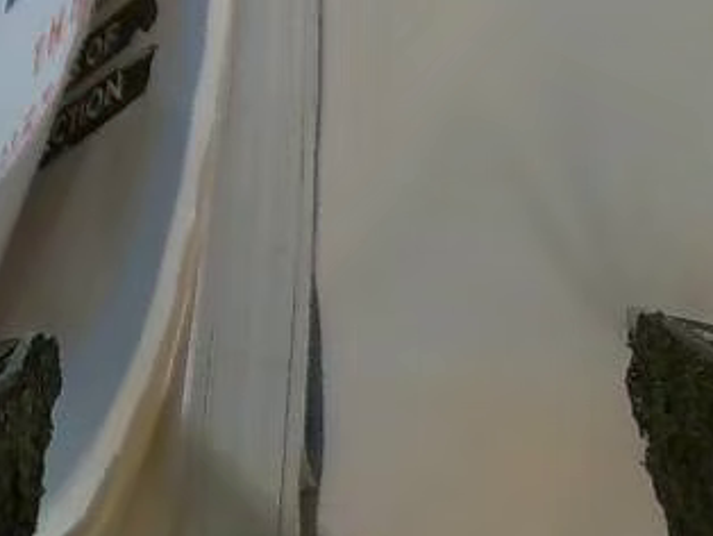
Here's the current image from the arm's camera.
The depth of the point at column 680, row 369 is ninety-six millimetres.
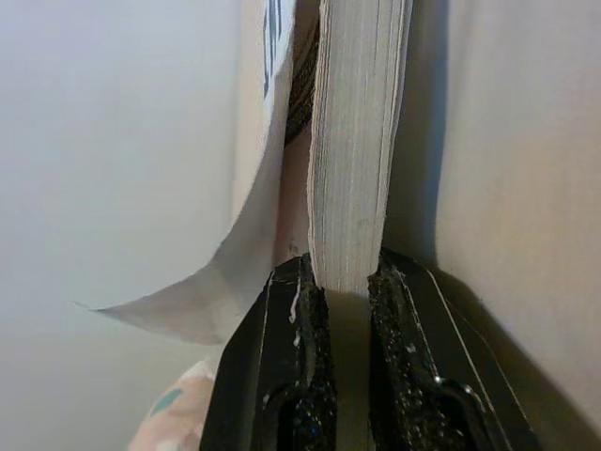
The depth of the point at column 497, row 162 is seventy-two millimetres.
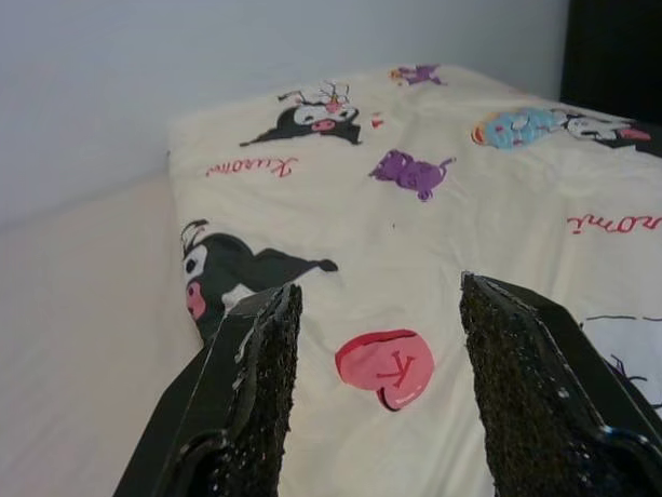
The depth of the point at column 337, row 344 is three hundred forty-six millimetres.
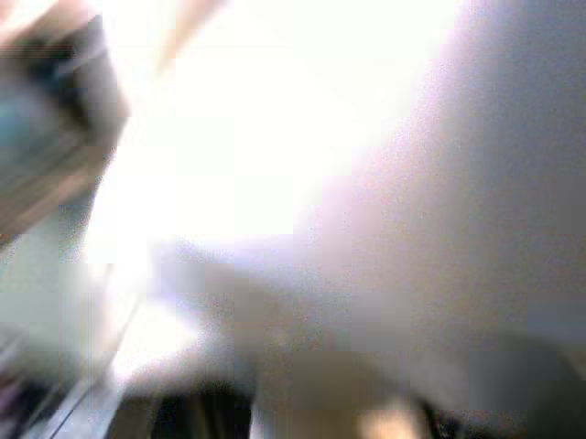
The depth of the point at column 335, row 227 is seventy-one millimetres.
